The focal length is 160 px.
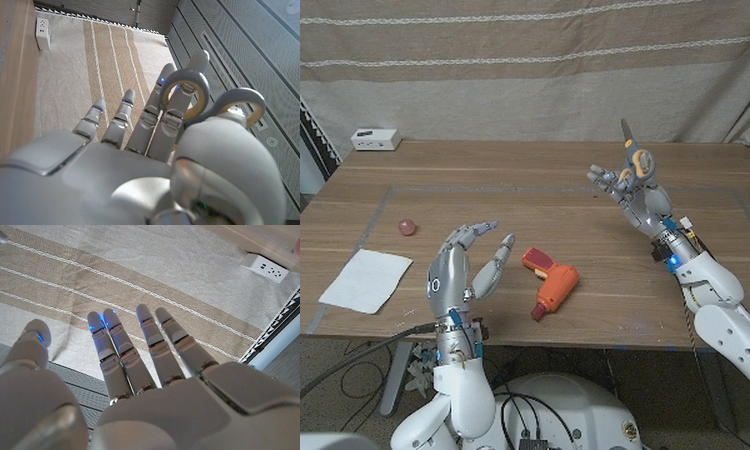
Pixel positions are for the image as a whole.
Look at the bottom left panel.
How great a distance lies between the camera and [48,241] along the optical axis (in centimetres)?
62.8

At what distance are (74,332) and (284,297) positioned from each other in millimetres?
964

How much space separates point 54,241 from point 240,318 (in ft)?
2.85

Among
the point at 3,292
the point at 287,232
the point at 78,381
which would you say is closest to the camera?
the point at 287,232

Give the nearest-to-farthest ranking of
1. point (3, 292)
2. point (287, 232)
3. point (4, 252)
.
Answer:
1. point (287, 232)
2. point (4, 252)
3. point (3, 292)

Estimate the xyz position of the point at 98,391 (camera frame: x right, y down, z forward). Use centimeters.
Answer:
(-59.6, 57.3, 177.4)

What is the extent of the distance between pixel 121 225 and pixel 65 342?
1.891ft

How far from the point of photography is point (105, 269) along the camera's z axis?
2.251 ft

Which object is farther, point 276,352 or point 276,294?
point 276,352

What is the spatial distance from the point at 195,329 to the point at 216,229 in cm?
38.1

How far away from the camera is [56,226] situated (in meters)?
0.61

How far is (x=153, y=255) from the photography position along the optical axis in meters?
0.68

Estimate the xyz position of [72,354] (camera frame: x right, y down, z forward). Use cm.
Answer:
(-44.0, 9.1, 86.0)

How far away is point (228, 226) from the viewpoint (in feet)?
1.68

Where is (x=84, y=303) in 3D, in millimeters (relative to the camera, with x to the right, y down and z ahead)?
(-311, -145, 742)

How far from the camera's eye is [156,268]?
70.6 cm

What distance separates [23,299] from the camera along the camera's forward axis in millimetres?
717

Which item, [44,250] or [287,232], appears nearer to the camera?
[287,232]

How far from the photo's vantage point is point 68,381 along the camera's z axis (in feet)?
5.50

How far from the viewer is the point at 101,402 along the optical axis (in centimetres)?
170.1

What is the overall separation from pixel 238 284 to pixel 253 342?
29.0cm

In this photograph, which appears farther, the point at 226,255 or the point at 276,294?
the point at 276,294

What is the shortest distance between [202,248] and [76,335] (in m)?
0.67
